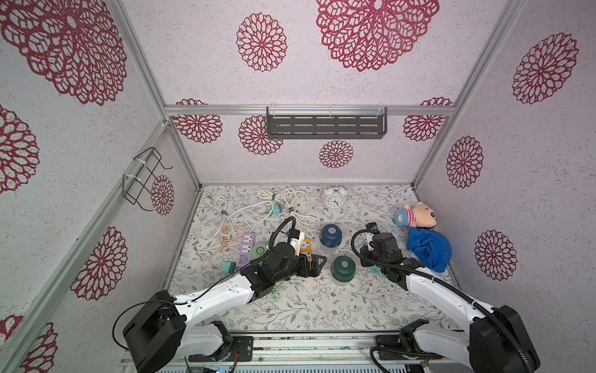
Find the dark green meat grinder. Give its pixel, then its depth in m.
(342, 270), 0.820 m
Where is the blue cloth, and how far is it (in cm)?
(431, 246), 94.2 cm
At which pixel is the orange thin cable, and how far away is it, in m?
(230, 232), 1.046 m
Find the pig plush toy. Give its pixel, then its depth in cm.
(421, 214), 101.1 cm
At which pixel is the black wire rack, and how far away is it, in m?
(142, 183), 0.783 m
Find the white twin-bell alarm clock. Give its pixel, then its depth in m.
(334, 200), 1.084 m
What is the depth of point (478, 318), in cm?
43.8
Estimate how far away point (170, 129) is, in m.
0.98
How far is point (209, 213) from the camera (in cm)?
112.6
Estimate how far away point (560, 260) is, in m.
0.60
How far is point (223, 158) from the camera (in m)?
1.15
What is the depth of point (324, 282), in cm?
90.6
